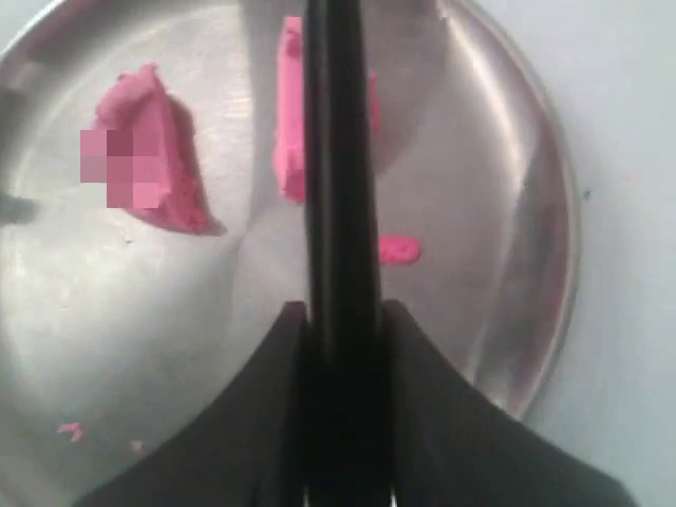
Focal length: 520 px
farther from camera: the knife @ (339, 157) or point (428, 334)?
I think point (428, 334).
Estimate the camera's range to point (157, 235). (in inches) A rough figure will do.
9 inches from the camera.
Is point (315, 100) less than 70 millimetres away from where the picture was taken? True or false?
false
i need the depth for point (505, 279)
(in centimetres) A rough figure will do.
Roughly 20 centimetres from the viewpoint.
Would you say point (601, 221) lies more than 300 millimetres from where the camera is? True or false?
false
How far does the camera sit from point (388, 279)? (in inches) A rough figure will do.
That's 8 inches.
